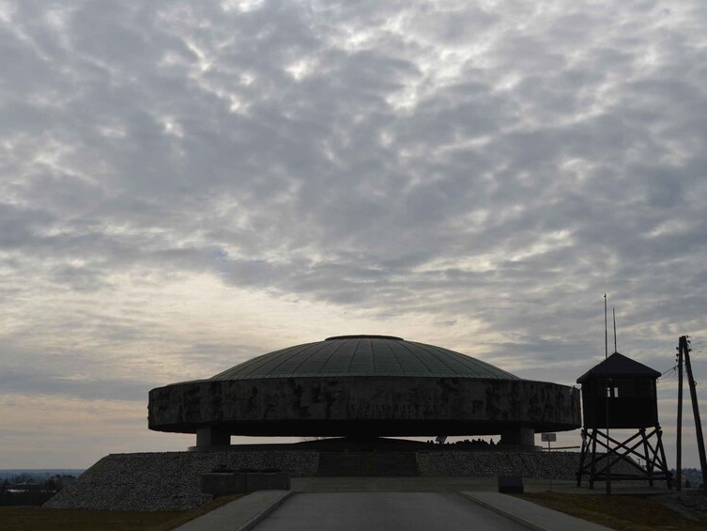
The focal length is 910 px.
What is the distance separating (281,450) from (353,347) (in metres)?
13.4

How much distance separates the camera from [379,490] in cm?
3493

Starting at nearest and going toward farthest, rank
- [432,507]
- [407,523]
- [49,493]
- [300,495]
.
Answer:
1. [407,523]
2. [432,507]
3. [300,495]
4. [49,493]

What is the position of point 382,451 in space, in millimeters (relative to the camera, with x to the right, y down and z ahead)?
(1781, 11393, 55433)

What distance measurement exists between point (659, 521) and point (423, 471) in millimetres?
16396

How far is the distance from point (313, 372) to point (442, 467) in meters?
13.4

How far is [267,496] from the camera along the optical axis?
2939cm

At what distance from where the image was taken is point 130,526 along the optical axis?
3438cm

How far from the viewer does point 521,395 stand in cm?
5599

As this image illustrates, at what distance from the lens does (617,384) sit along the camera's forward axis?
40.2 meters

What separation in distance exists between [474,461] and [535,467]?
12.1 ft

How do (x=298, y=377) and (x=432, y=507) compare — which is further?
(x=298, y=377)

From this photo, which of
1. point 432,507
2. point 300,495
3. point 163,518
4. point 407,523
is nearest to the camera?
point 407,523

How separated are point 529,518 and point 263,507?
7.23 meters

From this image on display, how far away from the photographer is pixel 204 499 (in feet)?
140

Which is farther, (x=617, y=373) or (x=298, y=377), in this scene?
(x=298, y=377)

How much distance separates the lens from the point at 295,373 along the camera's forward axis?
5766 cm

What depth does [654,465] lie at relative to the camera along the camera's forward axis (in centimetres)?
4098

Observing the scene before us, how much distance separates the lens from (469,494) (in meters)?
29.8

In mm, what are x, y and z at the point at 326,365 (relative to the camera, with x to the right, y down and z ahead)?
(-1760, 6442, 58500)

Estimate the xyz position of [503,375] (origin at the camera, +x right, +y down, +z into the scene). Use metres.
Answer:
(10.75, 7.88, 64.80)

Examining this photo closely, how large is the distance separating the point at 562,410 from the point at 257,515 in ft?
133

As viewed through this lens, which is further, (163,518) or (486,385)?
(486,385)
